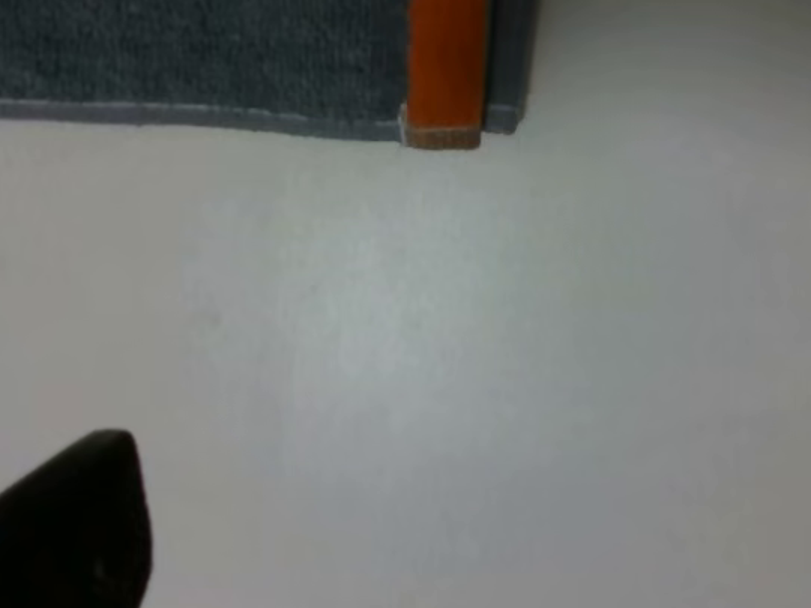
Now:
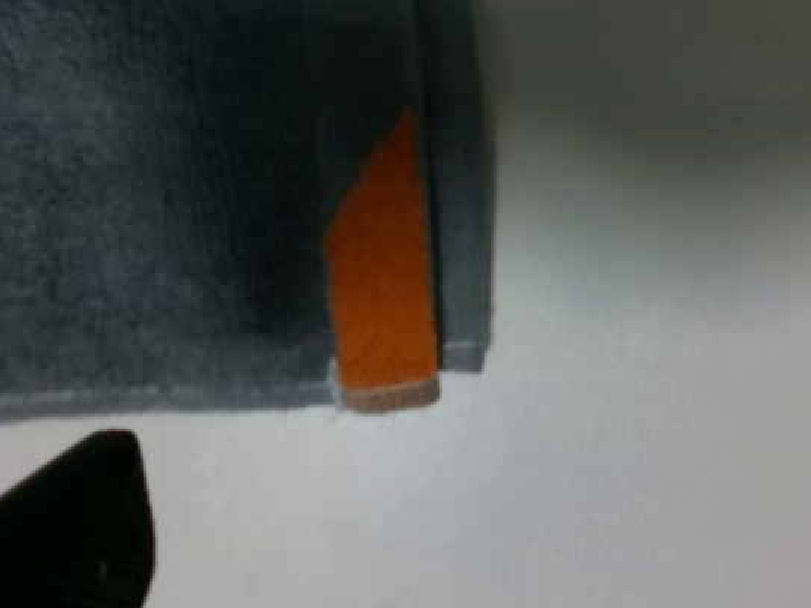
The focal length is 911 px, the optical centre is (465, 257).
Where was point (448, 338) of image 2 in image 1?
[492, 101]
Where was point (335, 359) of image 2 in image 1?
[405, 103]
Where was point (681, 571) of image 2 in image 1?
[645, 313]
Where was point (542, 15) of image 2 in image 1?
out of view
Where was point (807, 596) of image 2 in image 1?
[741, 346]
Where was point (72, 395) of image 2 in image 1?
[206, 108]
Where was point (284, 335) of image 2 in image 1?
[370, 78]
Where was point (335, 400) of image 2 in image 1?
[401, 136]
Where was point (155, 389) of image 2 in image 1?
[268, 111]
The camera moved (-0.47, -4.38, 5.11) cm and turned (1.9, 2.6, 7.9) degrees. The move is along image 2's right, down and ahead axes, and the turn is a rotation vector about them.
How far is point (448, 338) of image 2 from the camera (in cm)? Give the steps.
Same point in image 1: (492, 101)
Lens distortion: small
With the camera's turn undone = (492, 101) rotated by (-1.9, -2.6, -7.9) degrees = (431, 132)
Disparity in y = 132 − 338 = -206 px
Pixels from centre = 132 − 257 = -125 px
Depth = (focal length × move down − pixels from centre × move ahead) ÷ disparity = (911 × (-4.38) − (-125) × 5.11) ÷ (-206) = (-3990.18 − (-638.75)) ÷ (-206) = -3351.43 ÷ (-206) = 16.3 cm
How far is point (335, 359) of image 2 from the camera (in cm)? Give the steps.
Same point in image 1: (405, 103)
Lens distortion: small
With the camera's turn undone = (405, 103) rotated by (-1.9, -2.6, -7.9) degrees = (345, 146)
Disparity in y = 146 − 359 = -213 px
Pixels from centre = 146 − 257 = -111 px
Depth = (focal length × move down − pixels from centre × move ahead) ÷ disparity = (911 × (-4.38) − (-111) × 5.11) ÷ (-213) = (-3990.18 − (-567.21)) ÷ (-213) = -3422.97 ÷ (-213) = 16.1 cm
